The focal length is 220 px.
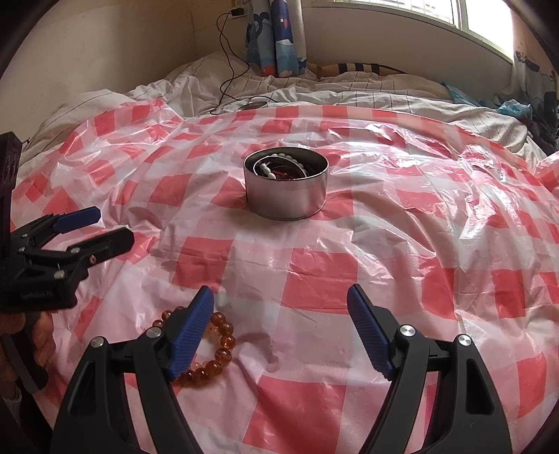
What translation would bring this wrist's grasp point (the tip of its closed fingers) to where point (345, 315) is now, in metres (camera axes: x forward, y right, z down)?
(0.017, 0.047, 0.023)

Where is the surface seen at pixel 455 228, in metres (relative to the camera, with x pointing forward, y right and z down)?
(0.173, 0.187, -0.006)

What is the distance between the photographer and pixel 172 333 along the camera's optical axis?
0.071 metres

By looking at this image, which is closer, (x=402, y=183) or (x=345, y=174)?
(x=402, y=183)

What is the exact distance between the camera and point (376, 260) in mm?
171

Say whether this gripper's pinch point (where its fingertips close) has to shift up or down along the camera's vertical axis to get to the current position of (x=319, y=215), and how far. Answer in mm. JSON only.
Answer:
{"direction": "up", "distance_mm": 57}

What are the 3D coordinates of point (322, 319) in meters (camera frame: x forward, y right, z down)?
(0.146, 0.031, 0.062)

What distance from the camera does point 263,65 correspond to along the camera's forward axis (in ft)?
2.160

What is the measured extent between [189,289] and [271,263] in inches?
3.14

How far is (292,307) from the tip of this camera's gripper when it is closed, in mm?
32

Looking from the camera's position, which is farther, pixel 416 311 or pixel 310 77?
pixel 310 77

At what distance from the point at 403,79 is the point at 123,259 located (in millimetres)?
1042

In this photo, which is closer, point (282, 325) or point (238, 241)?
point (282, 325)

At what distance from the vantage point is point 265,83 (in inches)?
25.76

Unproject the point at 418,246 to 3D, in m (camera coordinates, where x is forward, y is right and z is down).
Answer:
(0.166, 0.125, 0.011)

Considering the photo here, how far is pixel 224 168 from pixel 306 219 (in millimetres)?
153

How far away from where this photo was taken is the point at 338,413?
0.296 feet

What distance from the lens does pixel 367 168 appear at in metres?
0.283

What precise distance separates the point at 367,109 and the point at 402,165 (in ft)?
0.654

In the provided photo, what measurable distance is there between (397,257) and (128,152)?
502 millimetres

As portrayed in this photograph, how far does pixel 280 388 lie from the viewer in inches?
4.43

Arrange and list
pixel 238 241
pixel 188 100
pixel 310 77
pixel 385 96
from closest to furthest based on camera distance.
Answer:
1. pixel 238 241
2. pixel 385 96
3. pixel 188 100
4. pixel 310 77

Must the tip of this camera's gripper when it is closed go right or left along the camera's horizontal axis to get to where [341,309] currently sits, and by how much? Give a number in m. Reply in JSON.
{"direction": "right", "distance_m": 0.045}

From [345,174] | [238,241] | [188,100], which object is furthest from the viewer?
[188,100]

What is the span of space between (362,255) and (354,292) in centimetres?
8.1

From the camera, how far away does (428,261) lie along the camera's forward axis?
0.154 meters

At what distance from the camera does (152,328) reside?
0.071m
